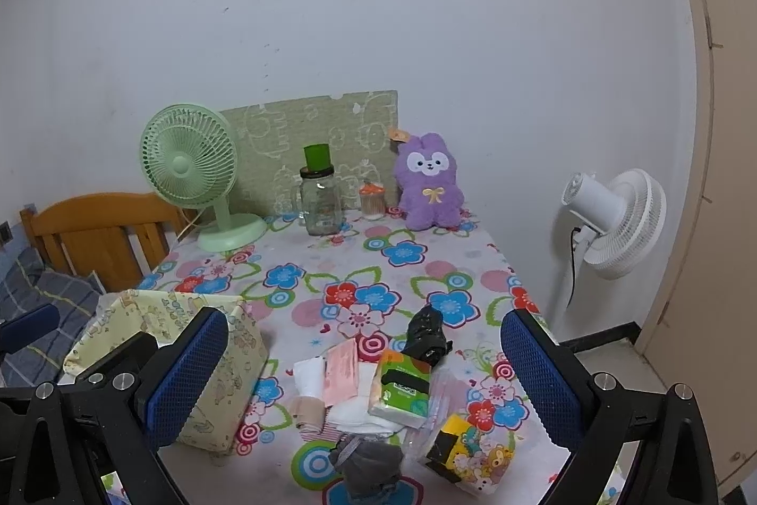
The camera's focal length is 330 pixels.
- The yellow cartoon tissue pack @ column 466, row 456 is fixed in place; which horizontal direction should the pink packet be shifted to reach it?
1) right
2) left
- 1
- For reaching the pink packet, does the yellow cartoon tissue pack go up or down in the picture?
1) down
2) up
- 2
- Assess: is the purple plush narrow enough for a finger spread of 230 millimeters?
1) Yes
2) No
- 1
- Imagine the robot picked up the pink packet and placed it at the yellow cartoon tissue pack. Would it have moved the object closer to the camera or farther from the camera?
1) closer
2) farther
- 1
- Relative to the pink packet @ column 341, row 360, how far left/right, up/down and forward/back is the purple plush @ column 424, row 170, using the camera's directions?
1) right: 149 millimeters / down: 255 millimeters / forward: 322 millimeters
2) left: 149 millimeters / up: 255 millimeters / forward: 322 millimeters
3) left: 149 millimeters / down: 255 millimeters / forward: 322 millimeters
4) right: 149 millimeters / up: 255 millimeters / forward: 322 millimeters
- 4
